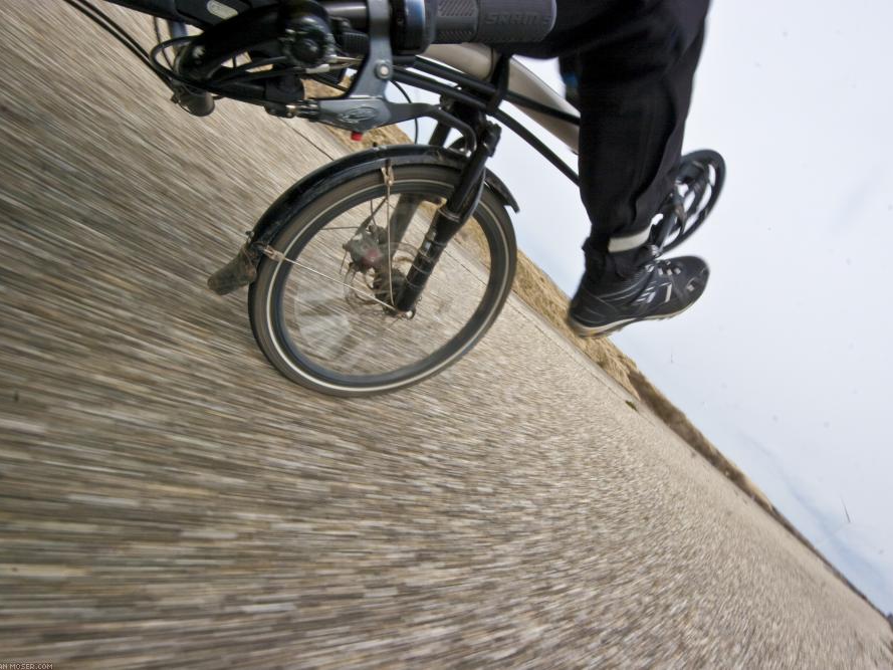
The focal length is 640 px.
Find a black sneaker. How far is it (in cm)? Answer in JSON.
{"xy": [634, 292], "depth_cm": 125.0}
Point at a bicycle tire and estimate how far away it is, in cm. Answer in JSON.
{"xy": [320, 222], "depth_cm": 96.0}
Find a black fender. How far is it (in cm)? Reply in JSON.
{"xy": [354, 171], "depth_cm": 94.4}
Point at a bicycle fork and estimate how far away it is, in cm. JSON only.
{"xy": [449, 217], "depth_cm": 104.6}
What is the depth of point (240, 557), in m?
0.736
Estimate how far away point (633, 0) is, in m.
0.887
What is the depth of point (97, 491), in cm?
69.9
